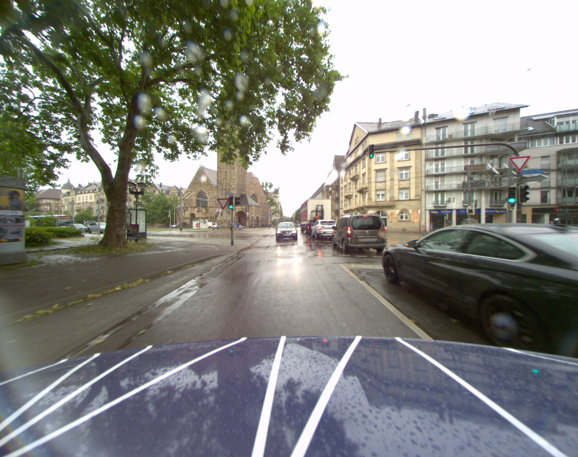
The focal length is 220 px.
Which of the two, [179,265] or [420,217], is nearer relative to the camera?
[179,265]

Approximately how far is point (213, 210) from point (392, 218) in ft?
176

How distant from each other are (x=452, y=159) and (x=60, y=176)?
160 ft

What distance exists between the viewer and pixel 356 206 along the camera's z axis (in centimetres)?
4818

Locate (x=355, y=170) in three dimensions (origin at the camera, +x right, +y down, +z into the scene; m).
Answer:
(14.43, -12.47, 48.36)

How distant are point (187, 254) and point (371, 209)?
126 feet

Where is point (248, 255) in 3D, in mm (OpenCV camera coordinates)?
(-2045, 1340, 11234)

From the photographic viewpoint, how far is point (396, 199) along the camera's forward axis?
1609 inches

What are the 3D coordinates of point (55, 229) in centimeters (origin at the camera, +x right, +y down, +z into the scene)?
(-2024, 7, 1885)

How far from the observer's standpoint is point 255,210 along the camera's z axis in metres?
69.2

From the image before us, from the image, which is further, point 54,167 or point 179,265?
point 54,167

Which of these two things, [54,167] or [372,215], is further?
[372,215]

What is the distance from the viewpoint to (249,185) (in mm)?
78376

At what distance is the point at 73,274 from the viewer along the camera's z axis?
21.2 feet

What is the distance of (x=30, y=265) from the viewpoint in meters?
7.43

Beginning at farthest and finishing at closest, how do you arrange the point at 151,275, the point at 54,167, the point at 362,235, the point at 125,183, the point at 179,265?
the point at 54,167, the point at 125,183, the point at 362,235, the point at 179,265, the point at 151,275

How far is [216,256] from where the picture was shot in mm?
10346

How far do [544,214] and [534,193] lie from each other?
11.9 feet

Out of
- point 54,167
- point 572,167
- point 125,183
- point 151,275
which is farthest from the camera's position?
point 572,167

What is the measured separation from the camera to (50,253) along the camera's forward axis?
10057 mm

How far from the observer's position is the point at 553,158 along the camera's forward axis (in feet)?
117

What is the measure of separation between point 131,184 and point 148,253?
4557 millimetres

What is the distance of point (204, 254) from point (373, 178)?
38.9 m
